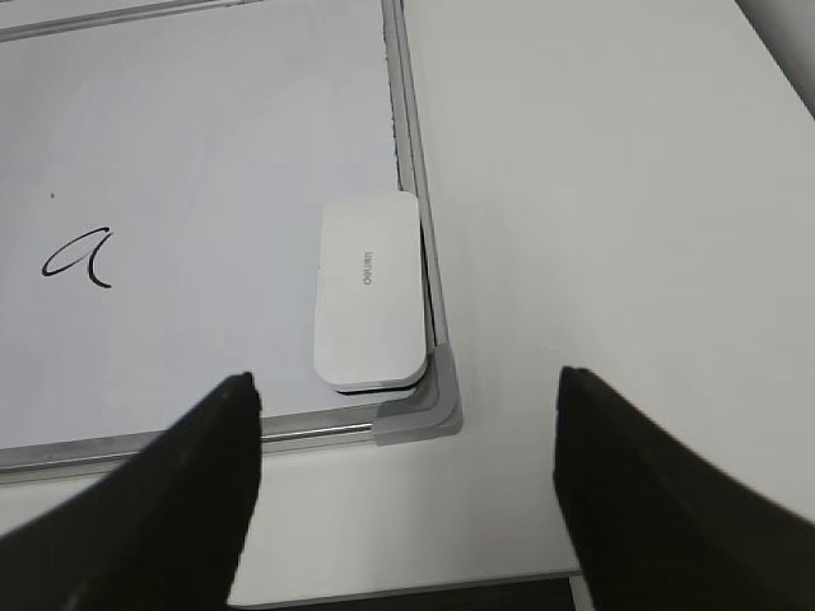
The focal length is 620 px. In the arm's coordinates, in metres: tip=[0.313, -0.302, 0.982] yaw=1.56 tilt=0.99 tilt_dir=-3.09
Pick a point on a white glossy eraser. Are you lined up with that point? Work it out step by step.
White glossy eraser: pixel (369, 317)
Going straight down, the gripper lands at: (439, 569)
Error right in the image ≈ -0.034 m
Error up in the image ≈ 0.137 m
Image right, in the arm's axes = (cos(yaw), sin(yaw)) = (cos(1.56), sin(1.56)) = (0.011, 1.000)
Image up, in the arm's axes = (-sin(yaw), cos(yaw)) = (-1.000, 0.011)
Move = error right × image right + error up × image up = -0.034 × (0.011, 1.000) + 0.137 × (-1.000, 0.011) = (-0.137, -0.032) m
Goal = tip + move = (0.313, -0.302) + (-0.137, -0.032) = (0.176, -0.334) m
Distance to move = √((-0.137)² + (-0.032)²) = 0.141 m
Lined up (within 0.02 m)? 0.141 ≥ 0.02, so no
